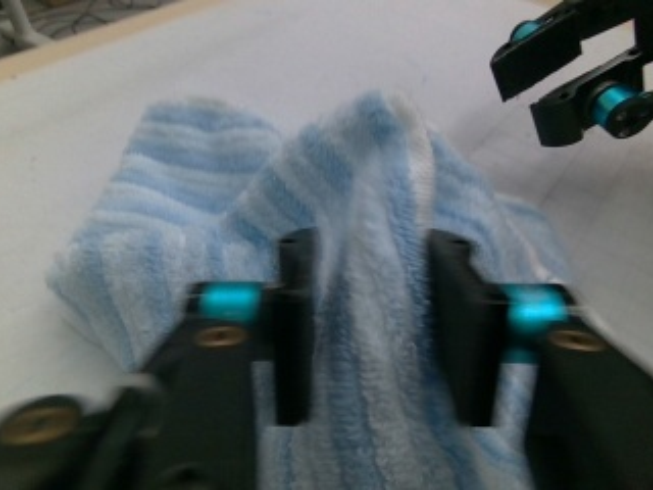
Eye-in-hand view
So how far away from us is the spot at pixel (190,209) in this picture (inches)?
7.3 in
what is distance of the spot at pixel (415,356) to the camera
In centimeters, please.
8.9 cm
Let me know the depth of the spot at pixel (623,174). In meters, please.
0.243 m
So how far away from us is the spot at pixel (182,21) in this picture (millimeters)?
349 mm
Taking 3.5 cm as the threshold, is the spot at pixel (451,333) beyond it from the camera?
yes
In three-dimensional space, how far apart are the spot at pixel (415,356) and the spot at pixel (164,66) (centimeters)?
28.6 cm
